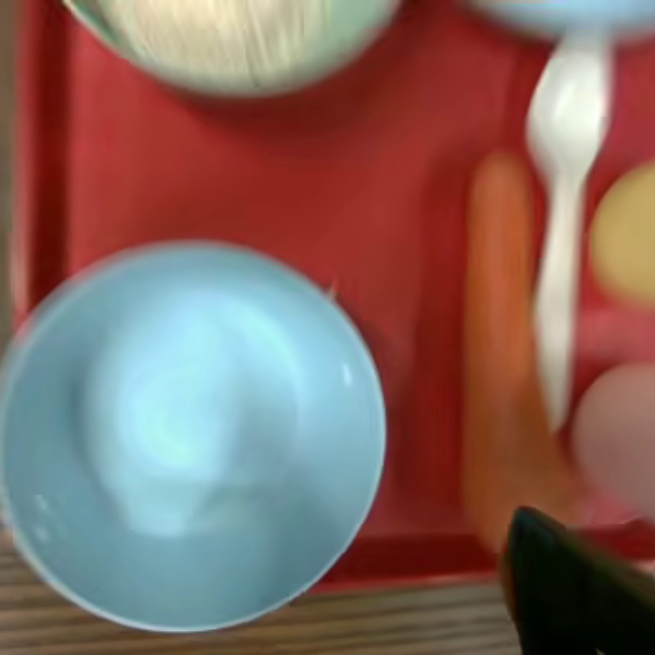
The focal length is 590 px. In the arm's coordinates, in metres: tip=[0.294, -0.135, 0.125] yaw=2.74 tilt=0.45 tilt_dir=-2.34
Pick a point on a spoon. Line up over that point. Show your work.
Spoon: at (575, 88)
Going straight down, the gripper lands at: (185, 405)
Gap right in the picture ≈ 0.152 m
Gap up in the picture ≈ 0.124 m
Picture right, in the arm's axes = (cos(yaw), sin(yaw)) = (cos(2.74), sin(2.74)) = (-0.920, 0.391)
Picture up, in the arm's axes = (-sin(yaw), cos(yaw)) = (-0.391, -0.920)
Move = gap right × picture right + gap up × picture up = 0.152 × (-0.920, 0.391) + 0.124 × (-0.391, -0.920) = (-0.188, -0.055) m
New position = tip + move = (0.294, -0.135) + (-0.188, -0.055) = (0.106, -0.190) m
Distance to move = √((-0.188)² + (-0.055)²) = 0.196 m
Lined up already (within 0.02 m)? 0.196 ≥ 0.02, so no
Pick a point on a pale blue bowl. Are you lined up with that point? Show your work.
Pale blue bowl: at (186, 437)
Going straight down, the gripper lands at: (185, 405)
Gap right in the picture ≈ 0.001 m
Gap up in the picture ≈ -0.013 m
Picture right, in the arm's axes = (cos(yaw), sin(yaw)) = (cos(2.74), sin(2.74)) = (-0.920, 0.391)
Picture up, in the arm's axes = (-sin(yaw), cos(yaw)) = (-0.391, -0.920)
Move = gap right × picture right + gap up × picture up = 0.001 × (-0.920, 0.391) + (-0.013) × (-0.391, -0.920) = (0.004, 0.012) m
New position = tip + move = (0.294, -0.135) + (0.004, 0.012) = (0.298, -0.123) m
Distance to move = √(0.004² + 0.012²) = 0.013 m
Lined up (within 0.02 m)? 0.013 < 0.02, so yes
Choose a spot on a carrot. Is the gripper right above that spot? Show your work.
Carrot: at (519, 472)
Going straight down, the gripper lands at: (185, 405)
Gap right in the picture ≈ 0.119 m
Gap up in the picture ≈ -0.022 m
Picture right, in the arm's axes = (cos(yaw), sin(yaw)) = (cos(2.74), sin(2.74)) = (-0.920, 0.391)
Picture up, in the arm's axes = (-sin(yaw), cos(yaw)) = (-0.391, -0.920)
Move = gap right × picture right + gap up × picture up = 0.119 × (-0.920, 0.391) + (-0.022) × (-0.391, -0.920) = (-0.101, 0.067) m
New position = tip + move = (0.294, -0.135) + (-0.101, 0.067) = (0.193, -0.068) m
Distance to move = √((-0.101)² + 0.067²) = 0.121 m
Lined up (within 0.02 m)? 0.121 ≥ 0.02, so no
